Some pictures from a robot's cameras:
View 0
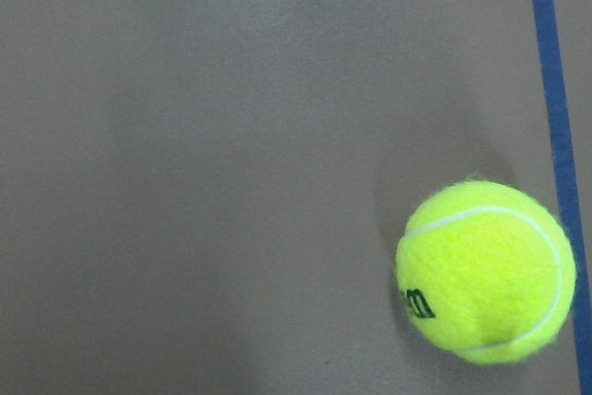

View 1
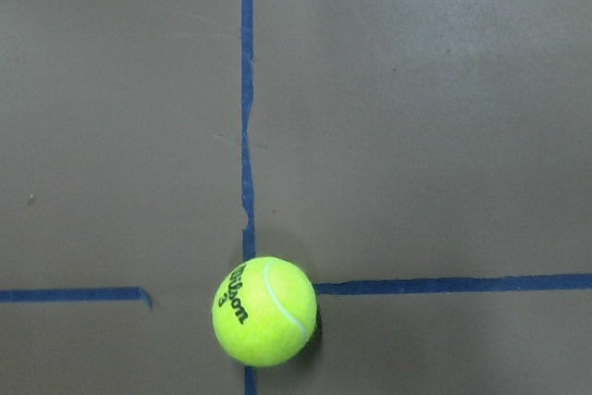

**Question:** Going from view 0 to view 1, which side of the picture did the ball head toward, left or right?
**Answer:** left

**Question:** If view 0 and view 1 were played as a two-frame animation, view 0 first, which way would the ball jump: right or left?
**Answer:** left

